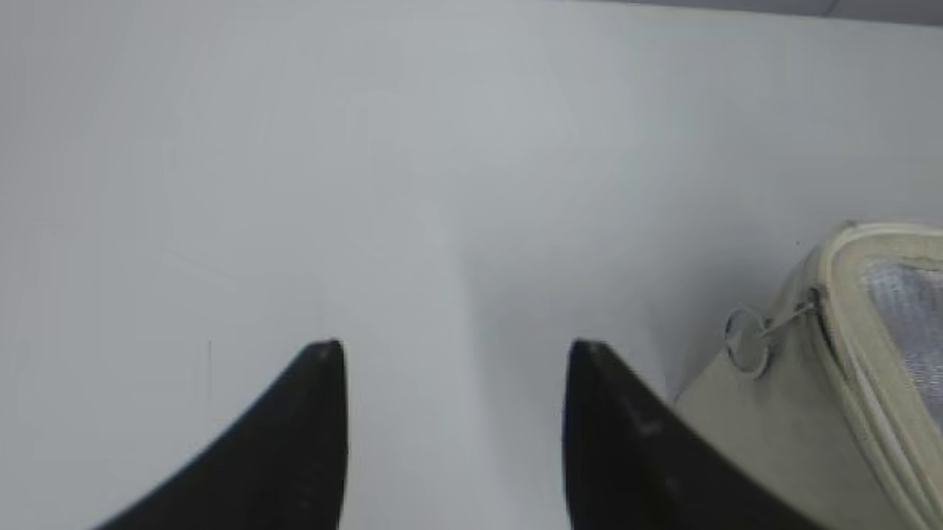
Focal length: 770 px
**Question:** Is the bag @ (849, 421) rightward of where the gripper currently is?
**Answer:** Yes

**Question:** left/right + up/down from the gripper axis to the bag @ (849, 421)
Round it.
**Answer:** Right by 14 cm and down by 10 cm

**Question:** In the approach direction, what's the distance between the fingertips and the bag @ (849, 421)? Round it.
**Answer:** ~13 cm

